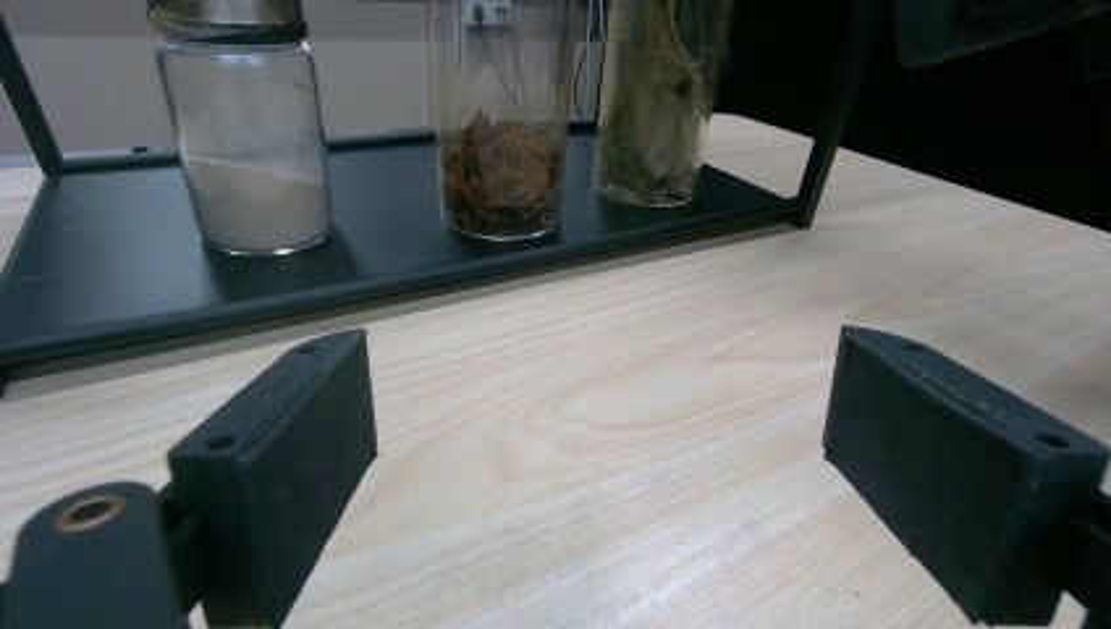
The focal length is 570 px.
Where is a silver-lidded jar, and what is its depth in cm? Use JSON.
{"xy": [234, 48], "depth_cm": 20.7}
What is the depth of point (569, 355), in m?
0.220
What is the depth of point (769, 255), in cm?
31.2
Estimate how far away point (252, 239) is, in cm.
24.5
